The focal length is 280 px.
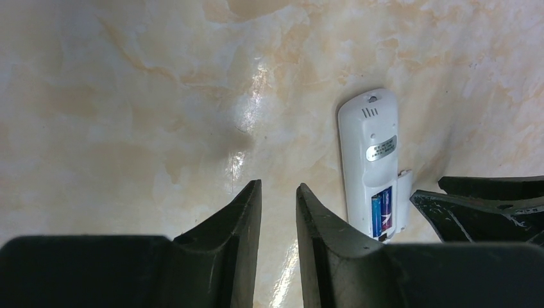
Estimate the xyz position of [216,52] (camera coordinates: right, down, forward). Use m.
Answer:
(-0.030, -0.051, 0.140)

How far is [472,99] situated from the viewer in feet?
0.835

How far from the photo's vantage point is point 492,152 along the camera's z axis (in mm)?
311

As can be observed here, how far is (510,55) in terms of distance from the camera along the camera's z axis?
256 millimetres

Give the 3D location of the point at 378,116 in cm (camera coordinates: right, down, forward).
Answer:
(6.6, -2.4, 17.9)

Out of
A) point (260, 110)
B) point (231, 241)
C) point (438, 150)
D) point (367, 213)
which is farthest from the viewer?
point (438, 150)

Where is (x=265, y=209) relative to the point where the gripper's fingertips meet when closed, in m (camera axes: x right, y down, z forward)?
(-0.008, 0.019, 0.044)

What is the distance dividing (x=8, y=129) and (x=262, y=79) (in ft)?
0.381

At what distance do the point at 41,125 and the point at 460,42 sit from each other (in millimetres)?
278

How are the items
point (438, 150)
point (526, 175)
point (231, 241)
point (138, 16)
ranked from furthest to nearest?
point (526, 175) → point (438, 150) → point (138, 16) → point (231, 241)

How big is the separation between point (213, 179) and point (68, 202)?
73 millimetres

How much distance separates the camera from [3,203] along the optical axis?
123 millimetres

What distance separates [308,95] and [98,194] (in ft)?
0.423

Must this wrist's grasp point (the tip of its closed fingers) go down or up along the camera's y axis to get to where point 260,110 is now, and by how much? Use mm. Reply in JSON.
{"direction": "up", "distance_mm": 45}

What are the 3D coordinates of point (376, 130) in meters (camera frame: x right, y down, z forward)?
(0.066, -0.015, 0.181)

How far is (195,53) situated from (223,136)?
0.046 meters

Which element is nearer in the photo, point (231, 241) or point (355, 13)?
point (231, 241)

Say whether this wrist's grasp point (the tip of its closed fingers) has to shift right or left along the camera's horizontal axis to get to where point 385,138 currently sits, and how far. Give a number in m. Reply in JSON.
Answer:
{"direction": "right", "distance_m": 0.074}

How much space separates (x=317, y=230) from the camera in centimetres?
9.0

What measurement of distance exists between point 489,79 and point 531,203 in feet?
0.437

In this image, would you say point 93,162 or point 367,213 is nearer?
point 93,162

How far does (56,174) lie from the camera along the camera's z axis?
5.04 inches

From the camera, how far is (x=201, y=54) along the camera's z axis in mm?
137

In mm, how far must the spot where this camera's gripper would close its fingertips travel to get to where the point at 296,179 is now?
49

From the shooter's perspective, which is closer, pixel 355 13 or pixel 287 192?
pixel 355 13

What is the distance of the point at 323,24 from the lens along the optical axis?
0.525 feet

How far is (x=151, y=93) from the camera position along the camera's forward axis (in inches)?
5.24
